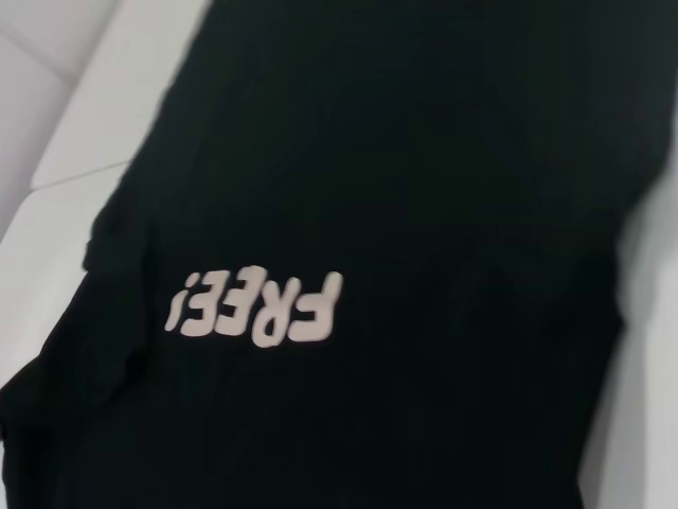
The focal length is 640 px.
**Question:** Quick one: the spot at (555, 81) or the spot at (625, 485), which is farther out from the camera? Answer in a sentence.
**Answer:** In terms of distance to the camera, between the spot at (625, 485) and the spot at (555, 81) the larger belongs to the spot at (555, 81).

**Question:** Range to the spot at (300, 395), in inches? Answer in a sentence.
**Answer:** From the viewpoint of this photo, the spot at (300, 395) is 15.1in away.

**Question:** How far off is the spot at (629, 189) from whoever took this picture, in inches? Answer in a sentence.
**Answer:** Relative to the camera, the spot at (629, 189) sits at a depth of 12.3in.

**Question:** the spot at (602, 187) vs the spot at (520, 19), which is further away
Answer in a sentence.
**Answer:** Of the spot at (602, 187) and the spot at (520, 19), the one sitting further away is the spot at (520, 19).

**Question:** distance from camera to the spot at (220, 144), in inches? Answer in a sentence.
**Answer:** The estimated depth of the spot at (220, 144) from the camera is 23.1in.

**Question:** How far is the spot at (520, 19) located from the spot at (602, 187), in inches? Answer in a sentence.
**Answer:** The segment joining the spot at (520, 19) and the spot at (602, 187) has a length of 6.1in.

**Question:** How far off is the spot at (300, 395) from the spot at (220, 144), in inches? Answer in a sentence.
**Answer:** The direct distance between the spot at (220, 144) and the spot at (300, 395) works out to 11.4in.

